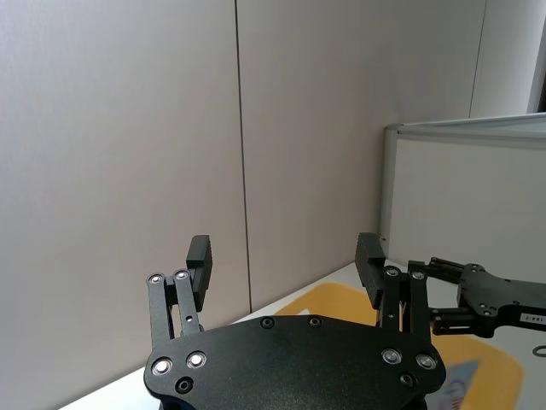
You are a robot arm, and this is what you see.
Depth of point (66, 369) from the viewer?
[a] 4784 mm
[b] 2231 mm
[c] 485 mm
[d] 1040 mm
=> [c] 485 mm
Which has the lower depth value, point (321, 178) or point (130, 300)?
[a] point (130, 300)
[b] point (321, 178)
=> [a] point (130, 300)
Is point (301, 24) or point (361, 78) the nearer one?
[a] point (361, 78)
[b] point (301, 24)
=> [b] point (301, 24)
Work out which of point (480, 110) and point (207, 165) is closer to the camera.
[a] point (207, 165)
[b] point (480, 110)
=> [a] point (207, 165)
how far away is point (321, 178) from point (301, 24)
[a] 326 mm
[b] 642 mm
=> [a] 326 mm
